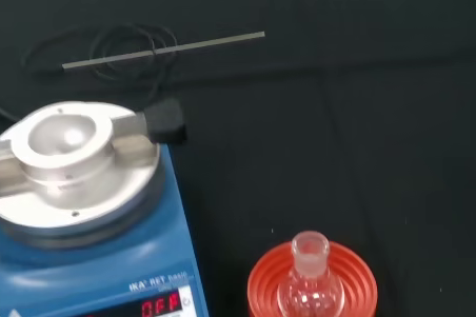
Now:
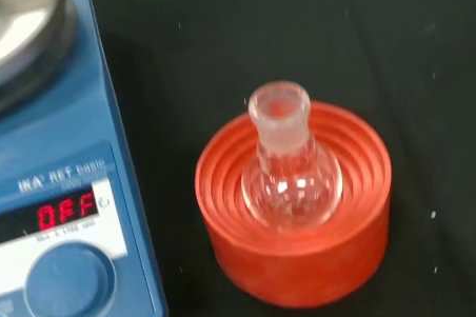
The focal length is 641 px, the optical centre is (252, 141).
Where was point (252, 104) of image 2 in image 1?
[293, 244]
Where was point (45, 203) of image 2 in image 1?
[147, 300]
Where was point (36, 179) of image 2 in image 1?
[141, 283]
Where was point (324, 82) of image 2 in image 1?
[329, 222]
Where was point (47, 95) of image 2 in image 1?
[146, 223]
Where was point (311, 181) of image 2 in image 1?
[322, 295]
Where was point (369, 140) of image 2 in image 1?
[363, 271]
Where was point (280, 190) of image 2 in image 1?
[303, 300]
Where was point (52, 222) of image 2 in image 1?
[150, 314]
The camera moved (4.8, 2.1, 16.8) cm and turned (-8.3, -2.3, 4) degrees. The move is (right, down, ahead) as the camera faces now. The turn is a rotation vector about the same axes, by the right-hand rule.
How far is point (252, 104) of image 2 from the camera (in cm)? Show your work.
Match in image 1: (293, 244)
Lens distortion: small
With the camera's turn undone = (293, 244) rotated by (8.3, 2.3, -4) degrees = (322, 147)
Parallax in x = 322 − 252 = 70 px
Pixels from centre = 322 − 252 = 70 px
Depth = (focal length × move right − pixels from centre × move ahead) ÷ parallax = (641 × 4.8 − 70 × 16.8) ÷ 70 = (3076.8 − 1176) ÷ 70 = 1900.8 ÷ 70 = 27.2 cm
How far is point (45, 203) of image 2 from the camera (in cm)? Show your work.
Match in image 1: (147, 300)
Lens distortion: small
With the camera's turn undone = (147, 300) rotated by (8.3, 2.3, -4) degrees = (183, 209)
Parallax in x = 183 − 45 = 138 px
Pixels from centre = 183 − 252 = -69 px
Depth = (focal length × move right − pixels from centre × move ahead) ÷ parallax = (641 × 4.8 − (-69) × 16.8) ÷ 138 = (3076.8 − (-1159.2)) ÷ 138 = 4236 ÷ 138 = 30.7 cm
